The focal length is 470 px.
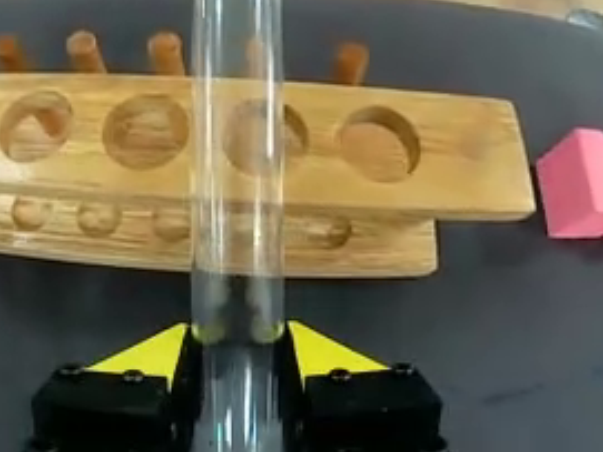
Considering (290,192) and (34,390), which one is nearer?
(290,192)

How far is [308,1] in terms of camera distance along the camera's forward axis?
237 mm

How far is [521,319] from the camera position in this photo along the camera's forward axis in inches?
7.88

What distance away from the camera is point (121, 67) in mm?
210

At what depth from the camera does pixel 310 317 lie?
0.188m

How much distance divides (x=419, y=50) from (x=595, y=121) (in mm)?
122

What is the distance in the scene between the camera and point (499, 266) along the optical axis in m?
0.206

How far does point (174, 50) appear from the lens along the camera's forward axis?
13.2cm

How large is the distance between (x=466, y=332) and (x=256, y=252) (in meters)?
0.134

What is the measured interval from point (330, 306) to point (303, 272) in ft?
0.060

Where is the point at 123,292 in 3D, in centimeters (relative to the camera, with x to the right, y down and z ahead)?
(-7.1, 2.8, 18.0)

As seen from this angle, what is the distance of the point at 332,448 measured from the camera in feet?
0.241

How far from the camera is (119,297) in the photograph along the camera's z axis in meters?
0.179

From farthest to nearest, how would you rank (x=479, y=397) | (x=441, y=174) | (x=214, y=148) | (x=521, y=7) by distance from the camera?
(x=521, y=7) > (x=479, y=397) > (x=441, y=174) > (x=214, y=148)

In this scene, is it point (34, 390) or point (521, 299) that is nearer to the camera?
point (34, 390)

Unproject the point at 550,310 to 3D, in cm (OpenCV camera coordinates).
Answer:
(12.1, 4.4, 20.3)

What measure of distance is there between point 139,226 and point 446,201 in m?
0.114
